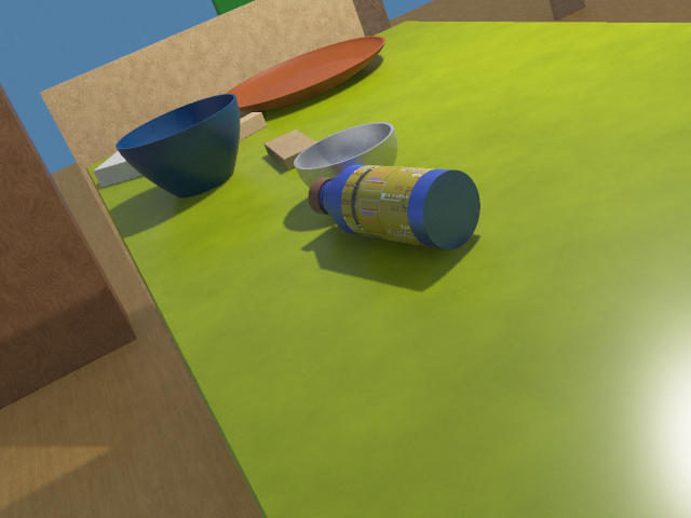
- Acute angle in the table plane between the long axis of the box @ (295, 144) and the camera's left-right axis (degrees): 71 degrees
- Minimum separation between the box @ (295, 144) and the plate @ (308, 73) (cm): 14.4 centimeters
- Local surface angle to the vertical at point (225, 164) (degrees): 32 degrees
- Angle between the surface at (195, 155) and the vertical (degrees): 23 degrees
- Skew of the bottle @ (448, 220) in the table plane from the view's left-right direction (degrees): 50 degrees
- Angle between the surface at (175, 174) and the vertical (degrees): 27 degrees
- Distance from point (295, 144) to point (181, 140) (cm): 12.4 centimeters
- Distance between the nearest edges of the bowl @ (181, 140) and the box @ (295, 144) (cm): 3.1 centimeters
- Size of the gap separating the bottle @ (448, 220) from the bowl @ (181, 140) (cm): 23.2 centimeters
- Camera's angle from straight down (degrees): 66 degrees
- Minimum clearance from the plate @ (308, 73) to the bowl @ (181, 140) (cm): 13.9 centimeters
